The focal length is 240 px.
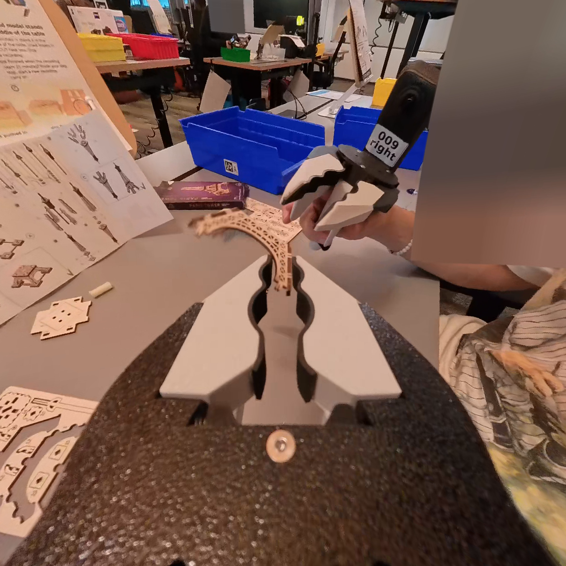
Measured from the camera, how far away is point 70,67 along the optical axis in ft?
1.153

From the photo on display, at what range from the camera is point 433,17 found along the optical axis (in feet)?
6.865

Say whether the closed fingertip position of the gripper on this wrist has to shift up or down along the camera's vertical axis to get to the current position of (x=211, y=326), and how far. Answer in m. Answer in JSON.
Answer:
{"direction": "down", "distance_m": 0.030}

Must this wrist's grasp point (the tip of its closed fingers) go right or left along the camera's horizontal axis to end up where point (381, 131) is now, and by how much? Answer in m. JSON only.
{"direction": "right", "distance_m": 0.103}

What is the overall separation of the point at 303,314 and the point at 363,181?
17.7cm

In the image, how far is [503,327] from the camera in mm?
317

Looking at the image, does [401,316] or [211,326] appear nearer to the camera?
[211,326]

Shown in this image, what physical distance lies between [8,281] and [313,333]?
0.406 meters

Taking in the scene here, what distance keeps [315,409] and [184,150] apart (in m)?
0.762

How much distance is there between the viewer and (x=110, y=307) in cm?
31.1

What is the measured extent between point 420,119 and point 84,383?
41.9cm

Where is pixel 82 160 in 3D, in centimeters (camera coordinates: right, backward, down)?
(-28.8, -34.2, -17.6)

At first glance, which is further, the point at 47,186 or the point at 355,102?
the point at 355,102

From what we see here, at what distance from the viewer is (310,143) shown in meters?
0.621

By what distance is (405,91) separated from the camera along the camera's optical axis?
213 mm

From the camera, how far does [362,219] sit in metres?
0.206

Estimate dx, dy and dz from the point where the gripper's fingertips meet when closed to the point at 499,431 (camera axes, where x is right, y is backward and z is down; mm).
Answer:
(214, -82, 161)

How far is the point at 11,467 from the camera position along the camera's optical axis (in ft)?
0.640

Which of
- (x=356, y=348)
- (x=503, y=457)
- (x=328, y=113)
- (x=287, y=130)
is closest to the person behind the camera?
(x=356, y=348)

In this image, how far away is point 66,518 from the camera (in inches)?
1.70

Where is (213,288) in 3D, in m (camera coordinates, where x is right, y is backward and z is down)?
(-0.101, -0.343, 0.008)

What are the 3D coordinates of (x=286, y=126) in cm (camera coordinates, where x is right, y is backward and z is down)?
(0.9, -63.2, -41.5)

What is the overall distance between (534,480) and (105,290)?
1.630 ft

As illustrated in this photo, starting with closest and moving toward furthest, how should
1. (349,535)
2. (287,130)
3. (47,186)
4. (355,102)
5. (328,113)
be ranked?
(349,535), (47,186), (287,130), (328,113), (355,102)

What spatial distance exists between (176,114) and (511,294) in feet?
14.299

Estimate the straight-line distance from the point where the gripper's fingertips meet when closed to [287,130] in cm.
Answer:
62.0

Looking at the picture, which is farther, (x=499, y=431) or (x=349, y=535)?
(x=499, y=431)
